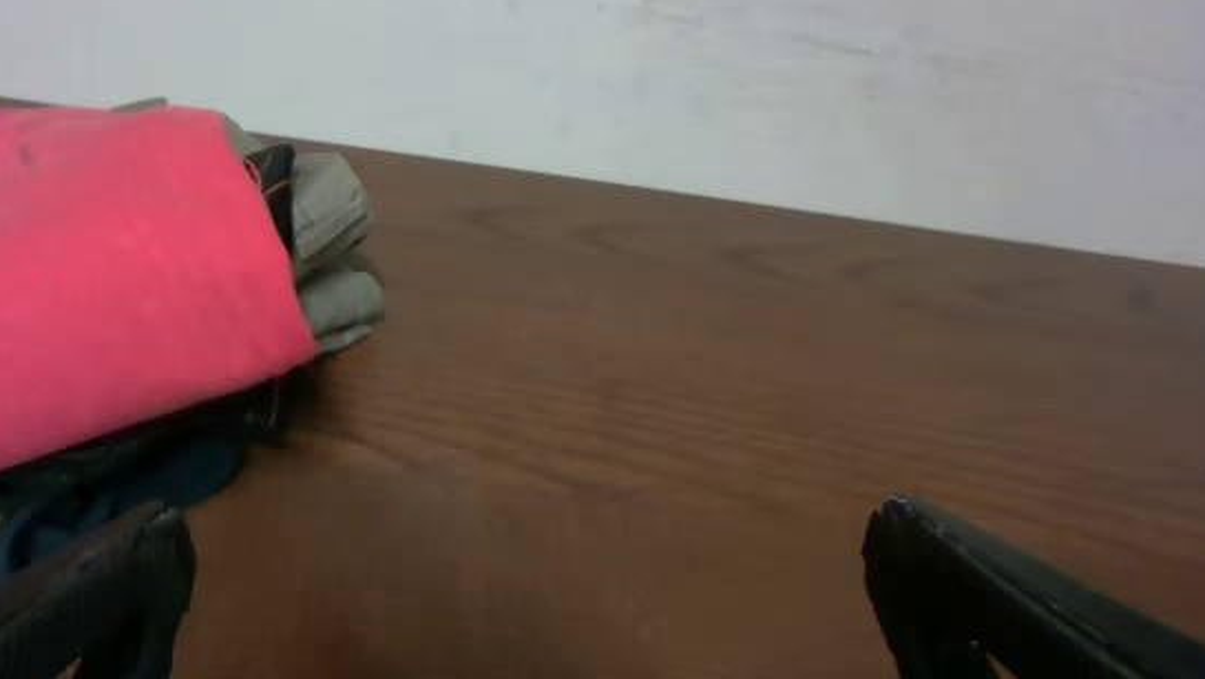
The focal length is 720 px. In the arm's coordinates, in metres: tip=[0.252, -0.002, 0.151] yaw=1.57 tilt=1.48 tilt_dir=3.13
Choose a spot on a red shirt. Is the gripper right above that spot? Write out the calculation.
Red shirt: at (18, 304)
Where the gripper would land: below the image
Offset right in the image ≈ -0.139 m
Offset up in the image ≈ 0.105 m
Image right, in the arm's axes = (cos(yaw), sin(yaw)) = (cos(1.57), sin(1.57)) = (0.001, 1.000)
Image up, in the arm's axes = (-sin(yaw), cos(yaw)) = (-1.000, 0.001)
Move = offset right * image right + offset up * image up = -0.139 * (0.001, 1.000) + 0.105 * (-1.000, 0.001) = (-0.105, -0.139) m
Goal = tip + move = (0.252, -0.002) + (-0.105, -0.139) = (0.147, -0.141) m
Distance to move = sqrt((-0.105)^2 + (-0.139)^2) = 0.174 m
Lined up (within 0.02 m)? 0.174 >= 0.02, so no
